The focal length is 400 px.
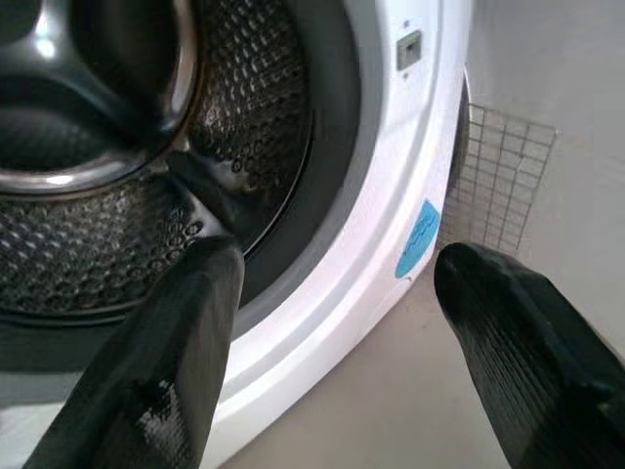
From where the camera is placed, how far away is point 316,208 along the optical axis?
397mm

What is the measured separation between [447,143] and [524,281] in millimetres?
368

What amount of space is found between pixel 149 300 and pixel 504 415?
2.65 inches

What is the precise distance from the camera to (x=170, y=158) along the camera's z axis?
65.0cm

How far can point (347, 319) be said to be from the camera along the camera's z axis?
0.46 m

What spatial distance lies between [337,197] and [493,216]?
324mm

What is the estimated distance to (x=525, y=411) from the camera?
67mm

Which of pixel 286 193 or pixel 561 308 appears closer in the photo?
pixel 561 308

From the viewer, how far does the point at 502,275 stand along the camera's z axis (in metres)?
0.07

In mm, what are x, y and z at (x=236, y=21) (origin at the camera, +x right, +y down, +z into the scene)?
(-106, -283, 526)

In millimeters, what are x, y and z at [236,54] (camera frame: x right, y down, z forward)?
(-111, -252, 555)

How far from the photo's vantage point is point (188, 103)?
2.131 feet

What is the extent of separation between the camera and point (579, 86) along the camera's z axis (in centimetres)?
42.4

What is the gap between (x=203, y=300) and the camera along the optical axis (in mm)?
70

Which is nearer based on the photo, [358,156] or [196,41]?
[358,156]

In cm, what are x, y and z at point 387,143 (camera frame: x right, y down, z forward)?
(6.3, -8.2, 35.7)

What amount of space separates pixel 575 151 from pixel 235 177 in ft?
1.43

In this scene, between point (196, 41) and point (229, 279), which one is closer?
point (229, 279)

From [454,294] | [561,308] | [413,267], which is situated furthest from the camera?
[413,267]

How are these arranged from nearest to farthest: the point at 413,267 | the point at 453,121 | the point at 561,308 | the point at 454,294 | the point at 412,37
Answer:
1. the point at 561,308
2. the point at 454,294
3. the point at 412,37
4. the point at 453,121
5. the point at 413,267

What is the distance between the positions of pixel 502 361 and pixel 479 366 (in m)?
0.01

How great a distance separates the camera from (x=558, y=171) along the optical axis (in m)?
0.49

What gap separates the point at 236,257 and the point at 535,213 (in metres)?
0.55
